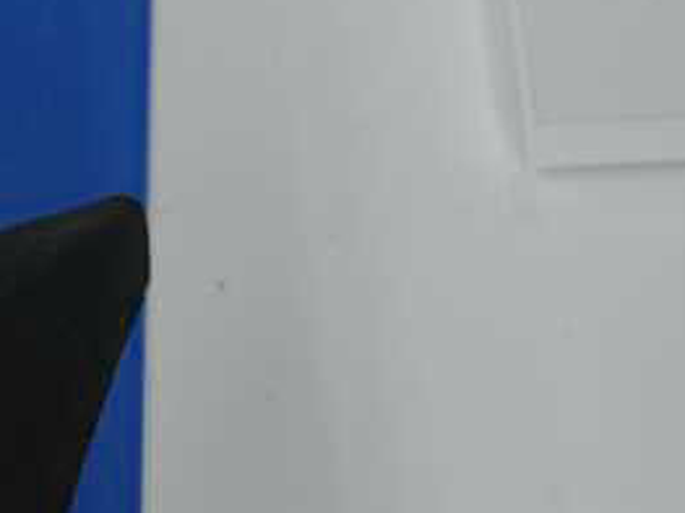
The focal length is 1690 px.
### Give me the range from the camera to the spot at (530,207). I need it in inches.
14.4

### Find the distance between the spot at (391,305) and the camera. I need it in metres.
0.351

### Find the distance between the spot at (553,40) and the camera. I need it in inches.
14.4

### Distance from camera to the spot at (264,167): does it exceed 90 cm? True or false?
False

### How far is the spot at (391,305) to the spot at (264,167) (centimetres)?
4.5

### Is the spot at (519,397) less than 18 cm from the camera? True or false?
False

